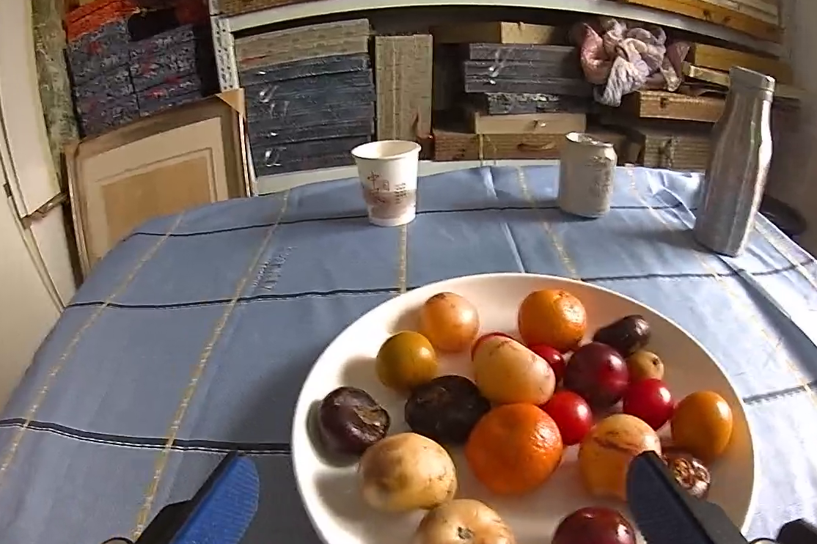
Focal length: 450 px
Moving the paper cup only sideways to close the gap with the silver bottle seen at (738, 160), does it go right or left? Answer: right
Using pixel coordinates with the origin at the top-left corner, does the paper cup have a larger x value than the silver bottle seen at (738, 160)? Answer: no
